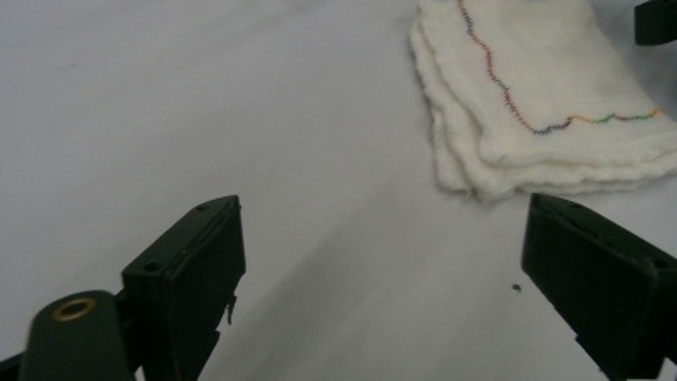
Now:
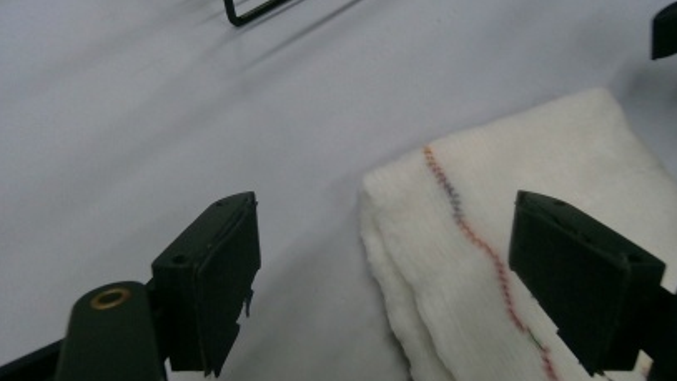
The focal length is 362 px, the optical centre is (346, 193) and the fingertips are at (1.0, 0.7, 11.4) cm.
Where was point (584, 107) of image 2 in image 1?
[567, 5]
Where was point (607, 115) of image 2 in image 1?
[583, 14]
